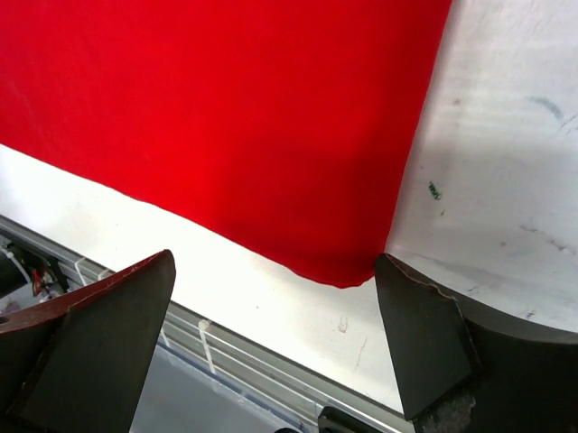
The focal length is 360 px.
distance from camera to the red cloth at (227, 118)? (Unit: inches) -> 6.4 in
Please estimate how far the spot at pixel (312, 371) lies from the red cloth at (227, 118). (Unit: inches) -> 7.3 in
How far from the camera would you say the spot at pixel (112, 113) is? (Unit: inches) -> 8.0 in
Say whether the spot at pixel (394, 216) is located less than 8.1 in from the camera that shot this. Return a boolean. -> true
Tell me the distance from the viewpoint to the spot at pixel (414, 224). (Unit: inches) -> 6.0 in
